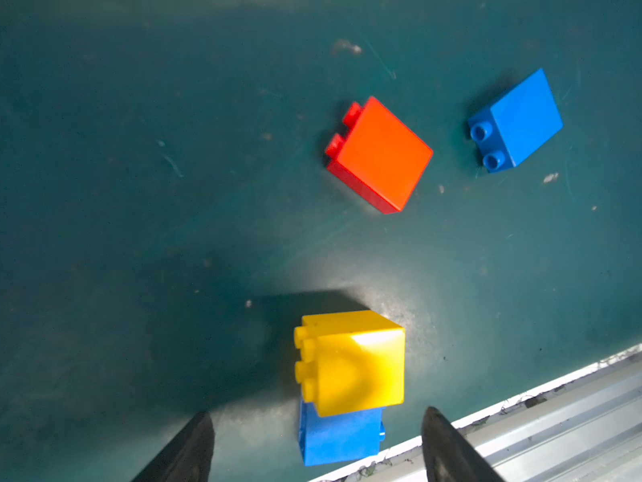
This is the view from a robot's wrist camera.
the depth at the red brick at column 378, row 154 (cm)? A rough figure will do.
Depth: 12 centimeters.

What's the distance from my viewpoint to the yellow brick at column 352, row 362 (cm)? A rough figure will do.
Somewhere near 11 centimeters.

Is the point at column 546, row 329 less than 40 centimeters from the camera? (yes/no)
yes

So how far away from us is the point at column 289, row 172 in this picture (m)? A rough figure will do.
Its depth is about 0.13 meters.

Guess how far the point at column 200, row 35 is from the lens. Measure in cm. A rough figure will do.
About 12 centimeters.

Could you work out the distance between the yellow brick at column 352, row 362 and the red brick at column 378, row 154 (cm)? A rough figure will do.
~8 centimeters

